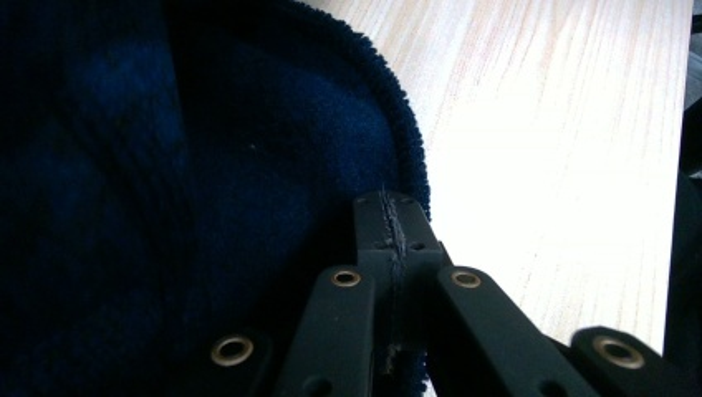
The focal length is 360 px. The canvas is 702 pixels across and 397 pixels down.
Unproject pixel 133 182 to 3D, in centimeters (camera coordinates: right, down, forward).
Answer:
(-5.1, -0.4, 8.3)

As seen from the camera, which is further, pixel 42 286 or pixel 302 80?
pixel 302 80

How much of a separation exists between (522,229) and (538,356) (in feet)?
0.286

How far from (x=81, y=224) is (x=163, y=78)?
0.130 ft

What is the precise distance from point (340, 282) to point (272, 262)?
26 mm

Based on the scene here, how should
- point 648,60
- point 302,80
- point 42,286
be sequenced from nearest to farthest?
point 42,286 < point 302,80 < point 648,60

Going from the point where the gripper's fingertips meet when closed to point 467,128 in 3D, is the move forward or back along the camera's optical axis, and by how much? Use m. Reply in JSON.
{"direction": "forward", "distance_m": 0.024}

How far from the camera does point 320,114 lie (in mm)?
98

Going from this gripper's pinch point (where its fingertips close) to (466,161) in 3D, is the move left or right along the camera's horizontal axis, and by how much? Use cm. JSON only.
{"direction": "right", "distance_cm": 3.3}

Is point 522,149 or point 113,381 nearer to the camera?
point 113,381

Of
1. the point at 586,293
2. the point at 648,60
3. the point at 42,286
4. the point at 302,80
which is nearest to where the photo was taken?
the point at 42,286

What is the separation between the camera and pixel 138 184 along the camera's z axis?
0.083 metres

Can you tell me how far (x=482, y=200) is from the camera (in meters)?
0.131

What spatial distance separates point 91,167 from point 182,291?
0.116 ft

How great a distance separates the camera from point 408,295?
0.259 feet

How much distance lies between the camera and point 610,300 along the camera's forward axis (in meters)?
0.130

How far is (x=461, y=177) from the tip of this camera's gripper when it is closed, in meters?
0.038

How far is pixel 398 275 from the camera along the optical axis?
0.078 metres

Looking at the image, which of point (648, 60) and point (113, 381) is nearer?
point (113, 381)

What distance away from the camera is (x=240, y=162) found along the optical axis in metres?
0.094

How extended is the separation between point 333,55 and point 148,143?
0.057 m

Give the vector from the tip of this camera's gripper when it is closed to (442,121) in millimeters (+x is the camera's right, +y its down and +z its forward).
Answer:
(25, -37, 23)

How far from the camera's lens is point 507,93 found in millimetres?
146

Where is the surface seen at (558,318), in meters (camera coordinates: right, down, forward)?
(0.072, 0.042, 0.124)

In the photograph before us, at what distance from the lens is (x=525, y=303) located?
124mm

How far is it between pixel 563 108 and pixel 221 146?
0.137 meters

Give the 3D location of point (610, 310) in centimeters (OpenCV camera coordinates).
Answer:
(9.4, 4.0, 12.9)
